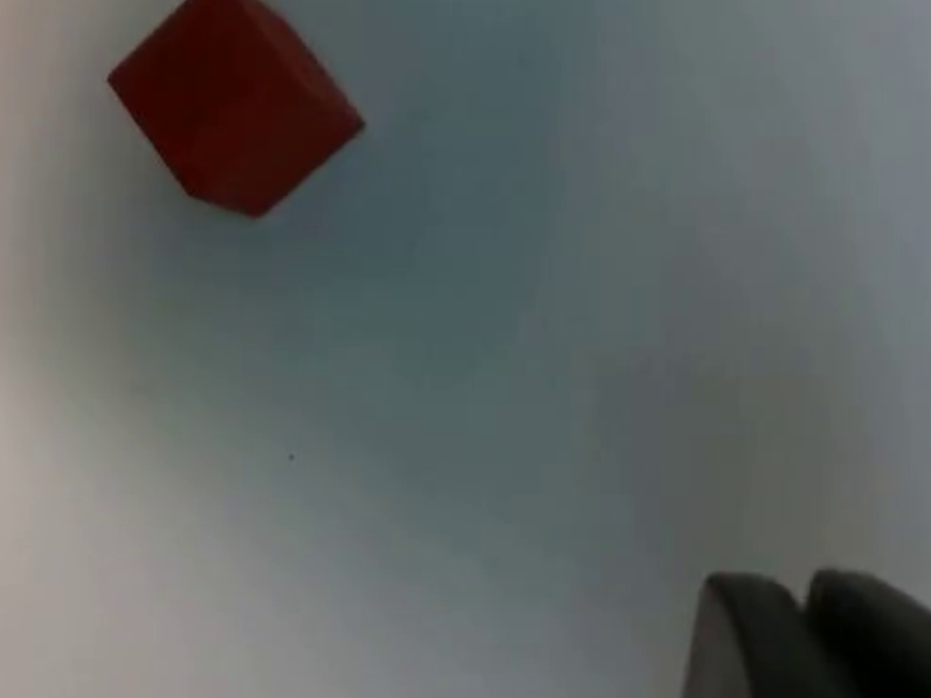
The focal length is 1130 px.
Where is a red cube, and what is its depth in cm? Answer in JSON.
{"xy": [226, 92], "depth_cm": 34.7}
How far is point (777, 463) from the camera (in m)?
0.33
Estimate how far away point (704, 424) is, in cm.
33.6
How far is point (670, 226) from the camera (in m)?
0.34
